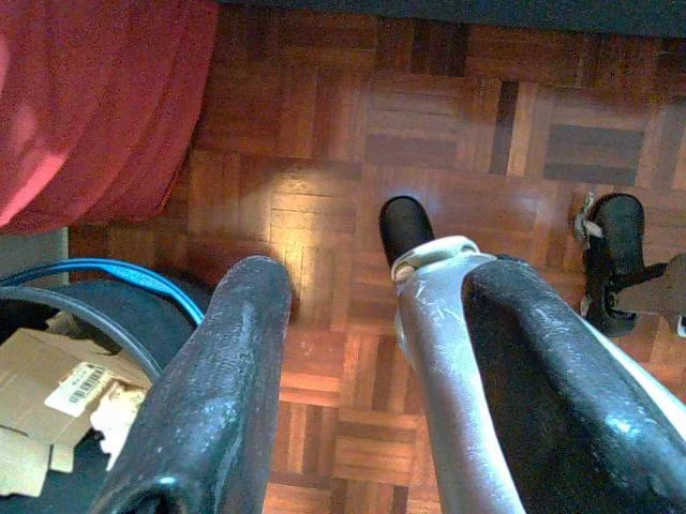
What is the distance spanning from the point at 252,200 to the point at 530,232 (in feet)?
1.37

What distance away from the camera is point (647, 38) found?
58.7cm

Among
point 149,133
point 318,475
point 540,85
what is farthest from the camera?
point 318,475

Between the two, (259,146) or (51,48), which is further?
(259,146)

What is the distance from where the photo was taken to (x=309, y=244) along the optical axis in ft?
2.17

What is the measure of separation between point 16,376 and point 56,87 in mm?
317

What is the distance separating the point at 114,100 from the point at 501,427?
46.7 cm

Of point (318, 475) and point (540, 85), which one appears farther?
point (318, 475)

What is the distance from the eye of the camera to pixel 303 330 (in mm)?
682

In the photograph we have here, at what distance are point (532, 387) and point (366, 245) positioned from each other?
58.9 centimetres

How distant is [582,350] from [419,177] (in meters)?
0.59

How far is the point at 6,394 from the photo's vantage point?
46.8cm

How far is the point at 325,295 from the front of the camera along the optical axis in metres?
0.67

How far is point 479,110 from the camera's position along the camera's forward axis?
0.61 m

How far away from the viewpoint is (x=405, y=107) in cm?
61.9

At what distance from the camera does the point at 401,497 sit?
71.5 centimetres

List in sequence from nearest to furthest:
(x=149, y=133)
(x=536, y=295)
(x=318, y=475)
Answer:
1. (x=536, y=295)
2. (x=149, y=133)
3. (x=318, y=475)

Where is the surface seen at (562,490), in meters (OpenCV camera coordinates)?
(0.031, 0.033, 0.061)

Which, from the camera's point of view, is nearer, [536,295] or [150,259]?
[536,295]

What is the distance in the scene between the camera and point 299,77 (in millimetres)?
620

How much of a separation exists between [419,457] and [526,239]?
38.8cm

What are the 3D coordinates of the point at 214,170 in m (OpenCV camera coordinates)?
(-0.196, -0.129, 0.652)

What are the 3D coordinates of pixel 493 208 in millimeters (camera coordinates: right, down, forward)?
(218, -71, 635)
